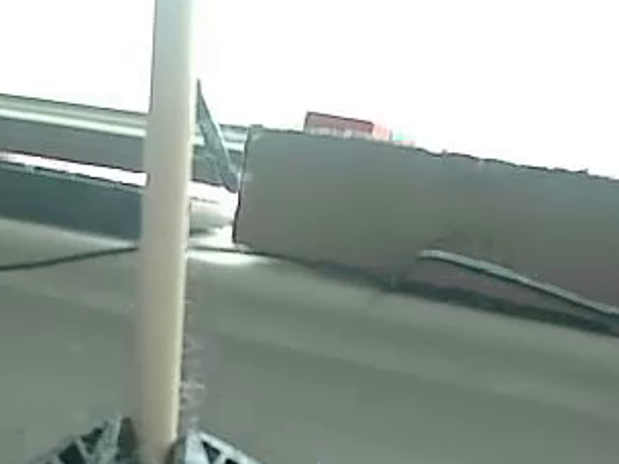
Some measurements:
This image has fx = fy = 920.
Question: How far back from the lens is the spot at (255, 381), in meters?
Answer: 0.388 meters

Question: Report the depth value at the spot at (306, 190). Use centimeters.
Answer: 34.7 centimeters

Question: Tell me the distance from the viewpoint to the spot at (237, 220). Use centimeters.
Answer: 35.9 centimeters

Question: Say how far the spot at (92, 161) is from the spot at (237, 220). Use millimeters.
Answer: 471 millimeters

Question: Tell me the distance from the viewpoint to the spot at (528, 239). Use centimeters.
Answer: 32.8 centimeters

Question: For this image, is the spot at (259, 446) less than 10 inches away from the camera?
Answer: No

